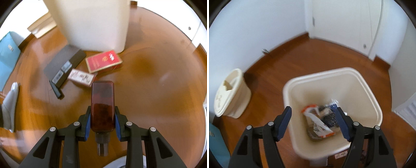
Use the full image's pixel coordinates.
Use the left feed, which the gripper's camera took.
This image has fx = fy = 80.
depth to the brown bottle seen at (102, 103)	0.102 metres
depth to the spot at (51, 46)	0.283 metres
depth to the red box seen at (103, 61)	0.190 metres
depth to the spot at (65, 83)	0.203 metres
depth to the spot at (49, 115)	0.174 metres
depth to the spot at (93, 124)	0.094 metres
